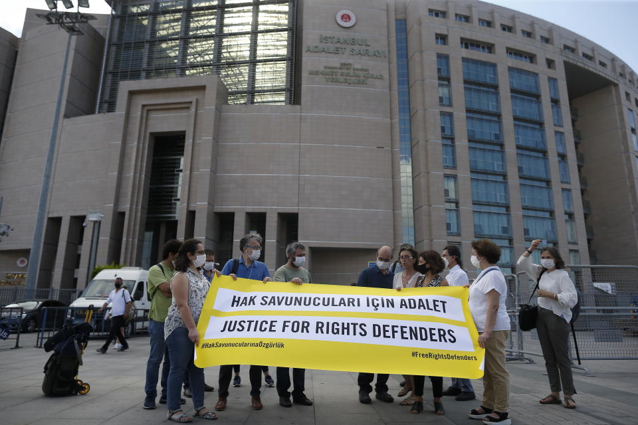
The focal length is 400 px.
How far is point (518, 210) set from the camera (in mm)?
37219

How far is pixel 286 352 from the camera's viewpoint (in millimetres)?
4301

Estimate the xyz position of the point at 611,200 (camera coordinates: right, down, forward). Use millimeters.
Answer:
(33172, -1318, 44906)

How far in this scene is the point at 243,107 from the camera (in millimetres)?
35875

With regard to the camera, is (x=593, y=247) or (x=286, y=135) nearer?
(x=286, y=135)

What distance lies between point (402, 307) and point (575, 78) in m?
53.1

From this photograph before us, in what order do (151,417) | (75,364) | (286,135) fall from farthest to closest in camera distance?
(286,135)
(75,364)
(151,417)

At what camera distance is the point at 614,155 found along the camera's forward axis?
45281mm

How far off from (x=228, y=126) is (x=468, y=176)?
2239 centimetres

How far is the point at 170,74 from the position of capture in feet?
136

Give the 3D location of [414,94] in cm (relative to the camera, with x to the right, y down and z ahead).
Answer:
(920, -1139, 3825)

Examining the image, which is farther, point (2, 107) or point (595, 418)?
point (2, 107)

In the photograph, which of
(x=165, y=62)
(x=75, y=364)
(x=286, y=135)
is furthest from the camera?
(x=165, y=62)

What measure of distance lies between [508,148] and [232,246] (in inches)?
1109

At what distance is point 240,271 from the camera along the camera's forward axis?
539cm

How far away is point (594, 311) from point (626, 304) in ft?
4.85

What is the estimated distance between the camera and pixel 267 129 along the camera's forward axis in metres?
35.3

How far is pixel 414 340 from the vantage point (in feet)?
14.5

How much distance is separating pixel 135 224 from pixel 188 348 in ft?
111

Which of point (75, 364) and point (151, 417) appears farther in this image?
point (75, 364)

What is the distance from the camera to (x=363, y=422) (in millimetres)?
4242

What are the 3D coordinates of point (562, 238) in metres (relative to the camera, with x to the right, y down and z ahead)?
(23.45, 2.53, 38.16)

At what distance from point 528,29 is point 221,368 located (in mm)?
49692
